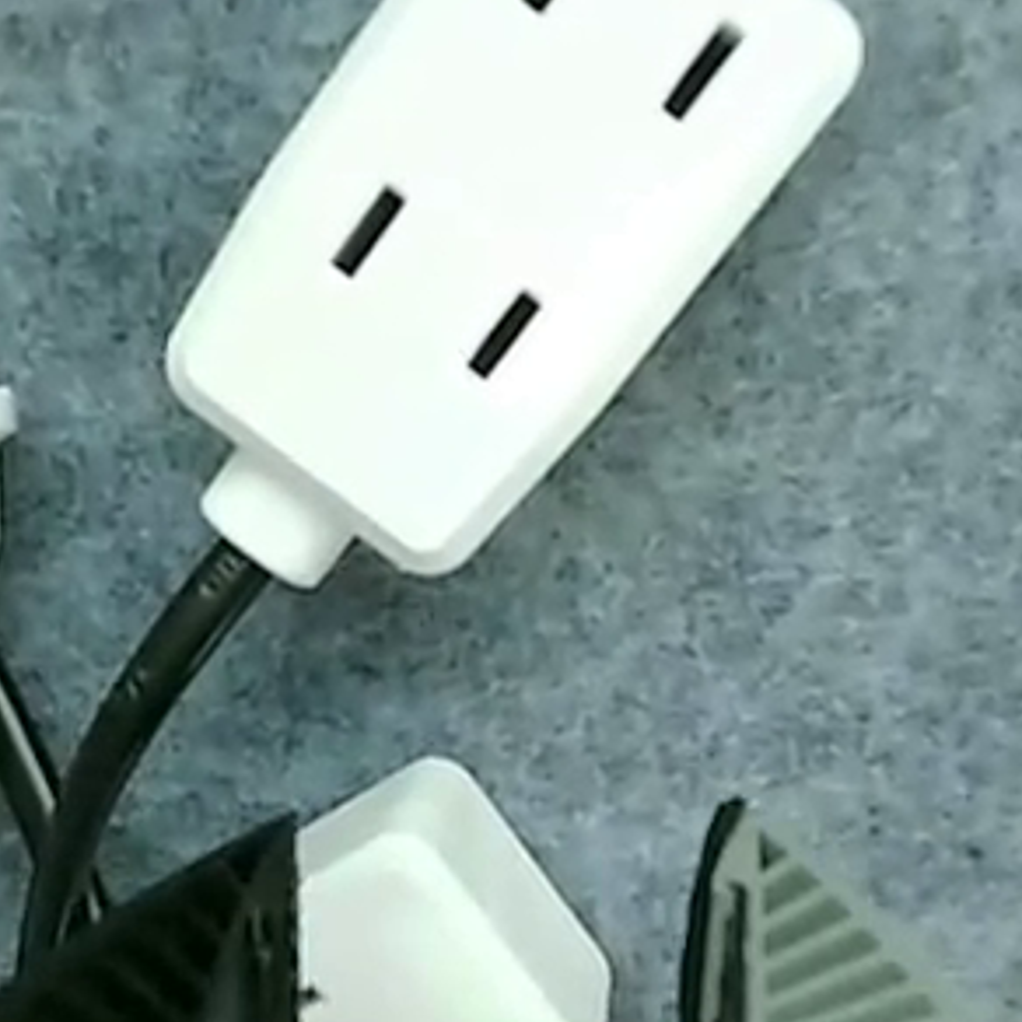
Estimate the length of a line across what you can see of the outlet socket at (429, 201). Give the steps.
Real size ≈ 2.9 cm
Opposite edges: (306, 109), (639, 359)
Apparent size = √((639 - 306)² + (359 - 109)²) = 416 px
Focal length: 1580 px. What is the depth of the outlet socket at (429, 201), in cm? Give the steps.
Distance from the camera = focal length · real size / apparent size = 1580 · 2.9 / 416 = 11.0 cm
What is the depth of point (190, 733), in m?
0.15
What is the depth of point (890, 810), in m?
0.14
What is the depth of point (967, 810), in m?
0.14
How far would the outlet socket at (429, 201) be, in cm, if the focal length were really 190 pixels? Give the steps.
Distance from the camera = focal length · real size / apparent size = 190 · 2.9 / 416 = 1.3 cm
